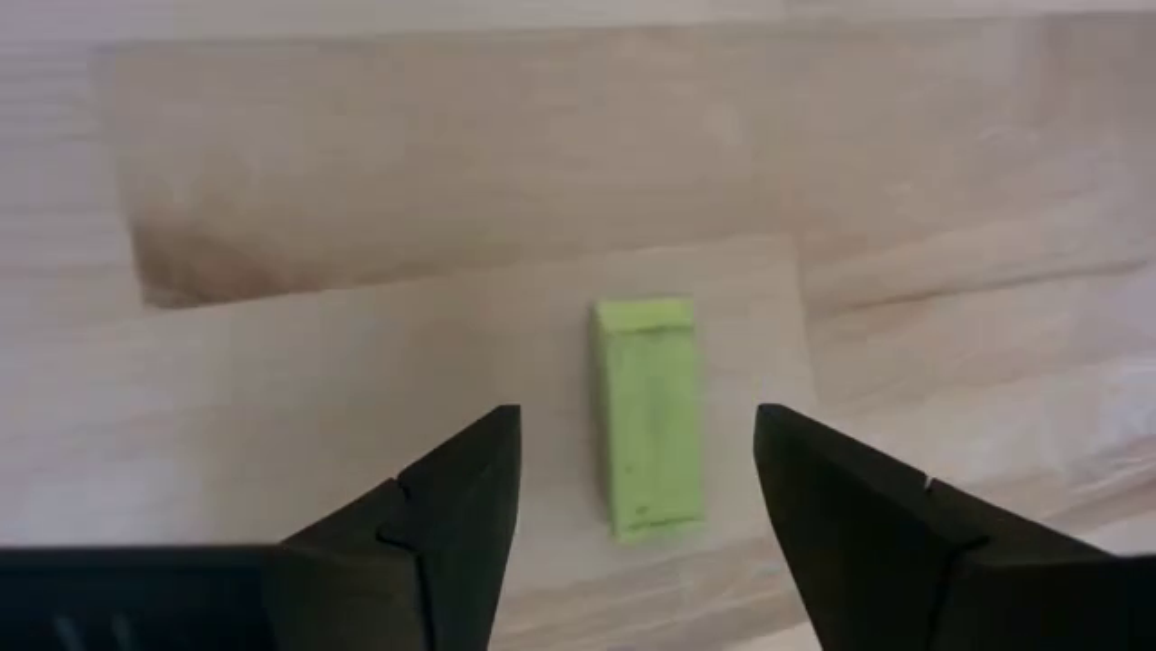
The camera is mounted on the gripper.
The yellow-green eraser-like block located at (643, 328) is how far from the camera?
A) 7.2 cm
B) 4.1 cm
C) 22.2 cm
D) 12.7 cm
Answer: D
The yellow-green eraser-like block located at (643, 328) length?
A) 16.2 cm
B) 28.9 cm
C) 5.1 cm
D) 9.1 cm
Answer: C
